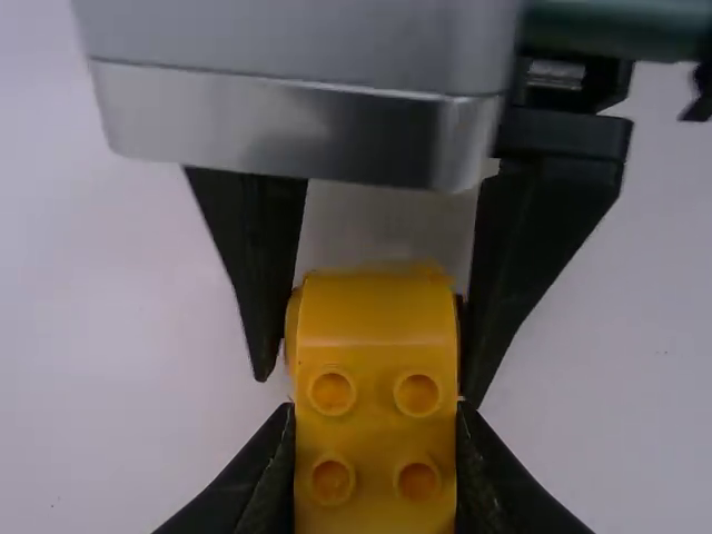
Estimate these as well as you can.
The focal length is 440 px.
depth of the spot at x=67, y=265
19.2 centimetres
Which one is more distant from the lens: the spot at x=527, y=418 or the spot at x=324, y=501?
The spot at x=527, y=418
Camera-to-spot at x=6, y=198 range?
20.7 centimetres
